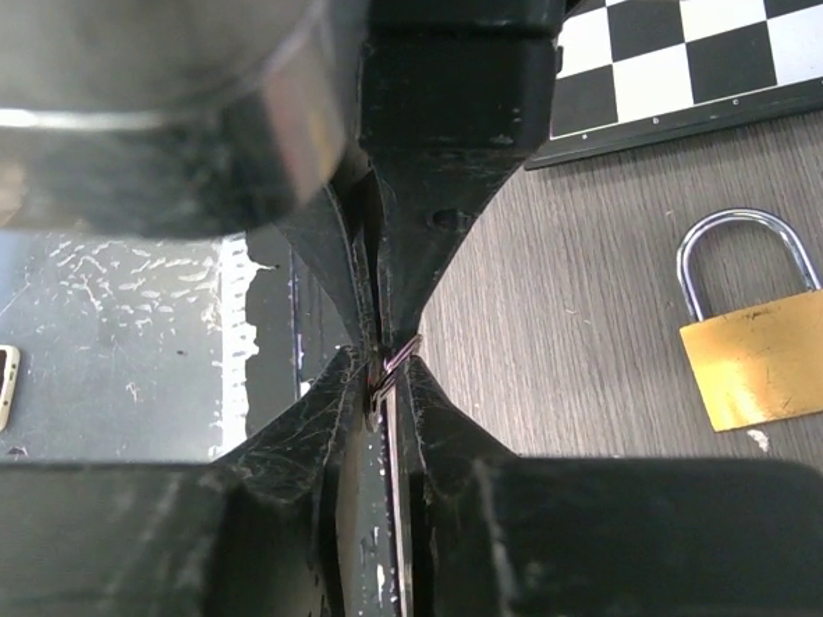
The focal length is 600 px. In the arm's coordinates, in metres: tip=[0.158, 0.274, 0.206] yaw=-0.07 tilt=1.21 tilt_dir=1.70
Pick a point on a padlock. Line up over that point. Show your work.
Padlock: pixel (780, 357)
Where the gripper would land: (558, 420)
Gap right in the image ≈ 0.102 m
Gap up in the image ≈ 0.022 m
Image right, in the arm's axes = (cos(yaw), sin(yaw)) = (cos(-0.07), sin(-0.07)) = (0.998, -0.070)
Image up, in the arm's axes = (-sin(yaw), cos(yaw)) = (0.070, 0.998)
Move = gap right × image right + gap up × image up = 0.102 × (0.998, -0.070) + 0.022 × (0.070, 0.998) = (0.103, 0.015) m
Target = tip + move = (0.158, 0.274) + (0.103, 0.015) = (0.261, 0.289) m
Length of the move = √(0.103² + 0.015²) = 0.104 m
Lined up already (within 0.02 m)? 0.104 ≥ 0.02, so no
